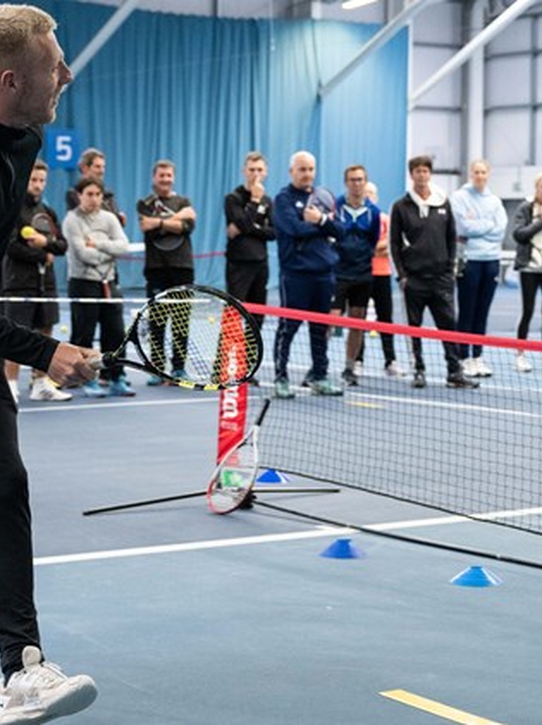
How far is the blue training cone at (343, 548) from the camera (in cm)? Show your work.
Edges: (320, 553), (361, 553)
Physical size: about 15.8 cm
Size in the image = 361 - 320 = 41 px
Focal length: about 1470 px
Depth = focal length * physical size / size in the image = 1470 * 15.8 / 41 = 566.5 cm
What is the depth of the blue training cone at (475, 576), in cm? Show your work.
Edges: (450, 581), (500, 581)
Physical size: about 17.8 cm
Size in the image = 500 - 450 = 50 px
Depth = focal length * physical size / size in the image = 1470 * 17.8 / 50 = 523.3 cm
